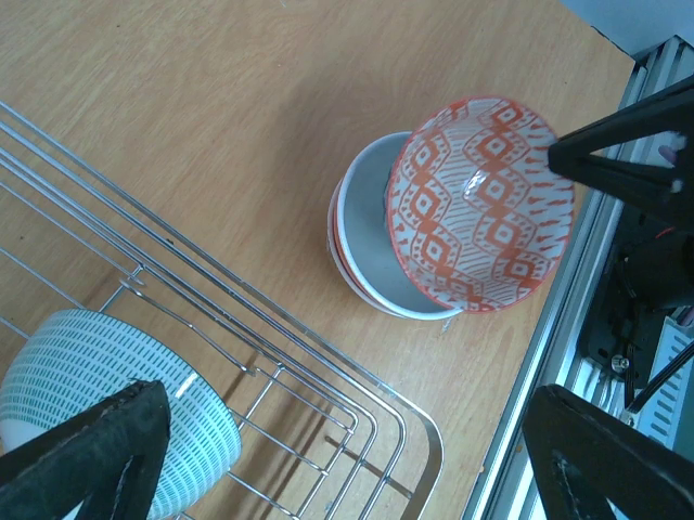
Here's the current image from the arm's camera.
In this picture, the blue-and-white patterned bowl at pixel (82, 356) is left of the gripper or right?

Looks like left.

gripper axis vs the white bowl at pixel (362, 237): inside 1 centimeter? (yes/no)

no

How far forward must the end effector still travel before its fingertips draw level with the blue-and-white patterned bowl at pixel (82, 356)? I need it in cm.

Approx. 5.7 centimeters.

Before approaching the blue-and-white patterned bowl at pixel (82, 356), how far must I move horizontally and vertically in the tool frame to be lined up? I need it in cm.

The gripper should go 10.3 centimeters to the left and 3.4 centimeters down.

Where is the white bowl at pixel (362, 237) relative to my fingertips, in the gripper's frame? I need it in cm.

In the end effector's own frame, reaching the white bowl at pixel (362, 237) takes a move of 0.9 centimeters to the right, 3.5 centimeters down and 17.9 centimeters forward.

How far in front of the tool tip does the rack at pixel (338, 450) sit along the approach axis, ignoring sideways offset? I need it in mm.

Around 120 millimeters to go.

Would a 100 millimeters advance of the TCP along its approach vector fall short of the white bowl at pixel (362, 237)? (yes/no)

yes

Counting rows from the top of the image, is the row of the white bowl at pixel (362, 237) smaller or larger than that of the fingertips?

The row number is smaller for the white bowl at pixel (362, 237).

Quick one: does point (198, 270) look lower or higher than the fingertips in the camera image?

In the camera image, point (198, 270) appears higher than the fingertips.

